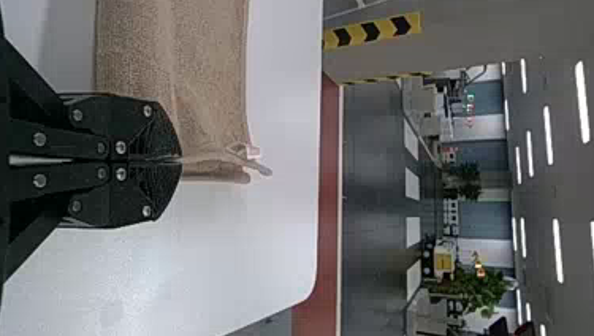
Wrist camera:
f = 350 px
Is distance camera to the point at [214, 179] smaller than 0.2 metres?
No
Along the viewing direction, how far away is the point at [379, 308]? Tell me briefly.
Somewhere near 4.24 metres.
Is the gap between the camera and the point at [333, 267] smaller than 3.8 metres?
Yes
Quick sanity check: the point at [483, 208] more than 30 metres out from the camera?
No
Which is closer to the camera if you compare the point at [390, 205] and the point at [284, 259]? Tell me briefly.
The point at [284, 259], I think.
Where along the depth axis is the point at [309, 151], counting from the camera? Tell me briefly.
Maybe 0.50 metres.
